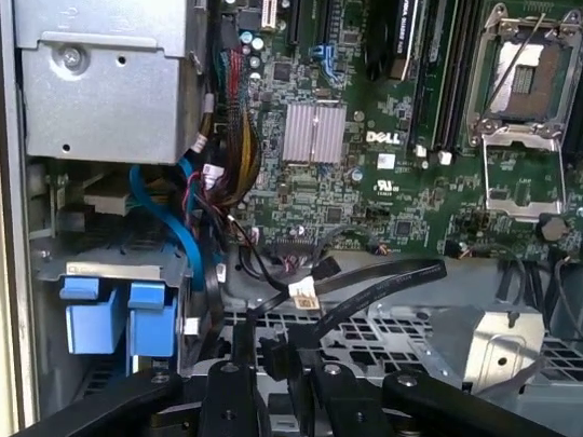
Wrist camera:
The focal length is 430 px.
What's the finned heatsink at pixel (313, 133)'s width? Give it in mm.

About 44 mm.

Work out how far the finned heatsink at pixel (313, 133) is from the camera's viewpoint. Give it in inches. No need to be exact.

About 12 in.

